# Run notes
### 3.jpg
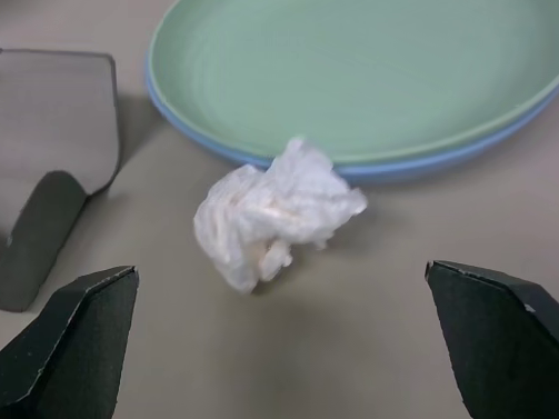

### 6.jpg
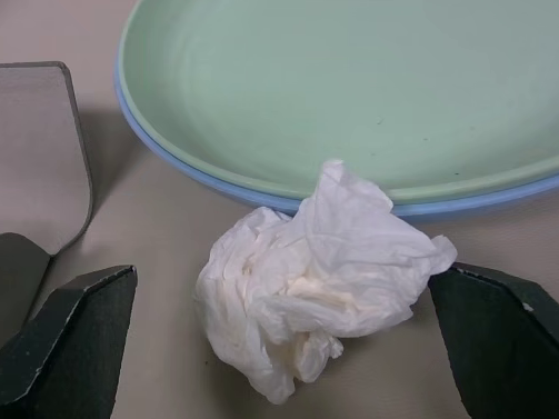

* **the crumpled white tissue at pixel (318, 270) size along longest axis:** 0.051 m
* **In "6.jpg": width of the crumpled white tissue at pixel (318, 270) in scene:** 0.034 m
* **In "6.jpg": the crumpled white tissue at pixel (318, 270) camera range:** 0.091 m
